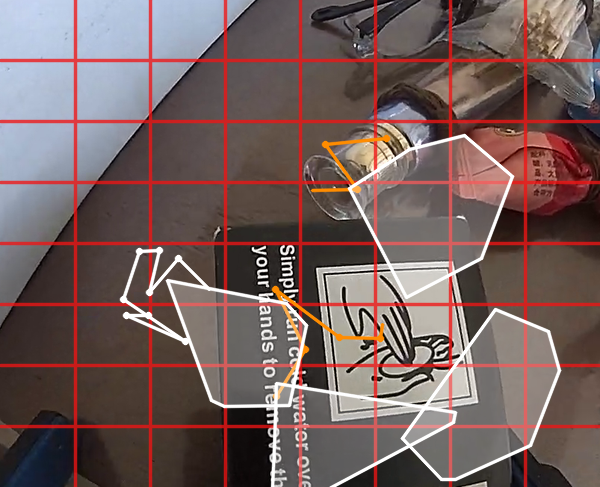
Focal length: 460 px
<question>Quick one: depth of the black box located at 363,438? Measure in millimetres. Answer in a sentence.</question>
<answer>Its depth is about 79 mm.</answer>
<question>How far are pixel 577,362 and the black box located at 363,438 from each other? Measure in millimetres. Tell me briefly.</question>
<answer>Around 104 mm, point to point.</answer>
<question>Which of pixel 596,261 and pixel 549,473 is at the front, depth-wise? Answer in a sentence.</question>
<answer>Pixel 549,473 is in front.</answer>
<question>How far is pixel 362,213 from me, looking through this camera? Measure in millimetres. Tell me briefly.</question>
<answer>Maybe 149 mm.</answer>
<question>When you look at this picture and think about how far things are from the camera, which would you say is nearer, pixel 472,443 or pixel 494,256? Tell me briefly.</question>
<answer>Pixel 472,443, I think.</answer>
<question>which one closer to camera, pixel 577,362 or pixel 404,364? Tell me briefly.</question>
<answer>Looks like pixel 404,364.</answer>
